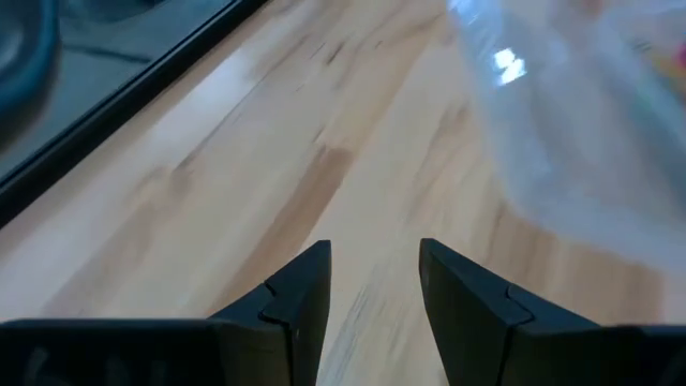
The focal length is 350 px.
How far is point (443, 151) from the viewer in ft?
0.772

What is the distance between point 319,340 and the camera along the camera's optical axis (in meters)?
0.089

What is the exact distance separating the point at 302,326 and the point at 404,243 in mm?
135

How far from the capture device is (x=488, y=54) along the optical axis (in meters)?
0.297

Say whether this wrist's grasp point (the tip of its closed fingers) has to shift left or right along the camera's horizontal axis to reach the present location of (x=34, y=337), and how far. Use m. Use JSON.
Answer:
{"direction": "left", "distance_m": 0.042}

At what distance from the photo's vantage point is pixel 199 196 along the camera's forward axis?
0.245 meters

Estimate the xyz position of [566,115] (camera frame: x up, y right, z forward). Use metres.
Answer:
(0.056, 0.153, 0.238)

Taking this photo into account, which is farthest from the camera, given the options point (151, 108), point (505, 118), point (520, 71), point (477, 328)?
point (151, 108)

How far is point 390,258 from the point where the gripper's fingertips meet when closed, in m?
0.085

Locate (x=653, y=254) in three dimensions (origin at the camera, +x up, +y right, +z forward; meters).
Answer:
(-0.029, 0.153, 0.171)

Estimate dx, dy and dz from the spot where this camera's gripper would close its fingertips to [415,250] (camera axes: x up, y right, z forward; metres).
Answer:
(-0.011, 0.028, 0.083)

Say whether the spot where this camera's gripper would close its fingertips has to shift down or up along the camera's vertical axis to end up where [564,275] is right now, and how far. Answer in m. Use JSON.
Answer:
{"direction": "down", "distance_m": 0.020}

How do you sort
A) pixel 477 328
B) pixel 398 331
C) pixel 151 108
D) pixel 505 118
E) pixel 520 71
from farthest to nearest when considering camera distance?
1. pixel 151 108
2. pixel 520 71
3. pixel 505 118
4. pixel 398 331
5. pixel 477 328

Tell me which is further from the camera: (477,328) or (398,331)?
(398,331)

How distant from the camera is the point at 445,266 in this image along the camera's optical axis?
0.084m

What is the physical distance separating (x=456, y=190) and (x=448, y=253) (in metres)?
0.129

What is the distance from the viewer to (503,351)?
0.060m

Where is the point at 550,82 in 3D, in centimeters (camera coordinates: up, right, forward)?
(8.7, 15.6, 26.2)

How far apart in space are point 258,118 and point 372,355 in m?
0.209

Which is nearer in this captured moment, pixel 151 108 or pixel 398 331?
pixel 398 331

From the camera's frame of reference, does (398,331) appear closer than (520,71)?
Yes

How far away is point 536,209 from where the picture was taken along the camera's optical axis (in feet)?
0.646

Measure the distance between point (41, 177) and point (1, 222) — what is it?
42 mm

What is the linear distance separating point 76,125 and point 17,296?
15.7 cm

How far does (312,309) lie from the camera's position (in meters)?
0.077

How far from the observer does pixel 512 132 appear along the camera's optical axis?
9.29 inches

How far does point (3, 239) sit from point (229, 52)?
25.7 centimetres
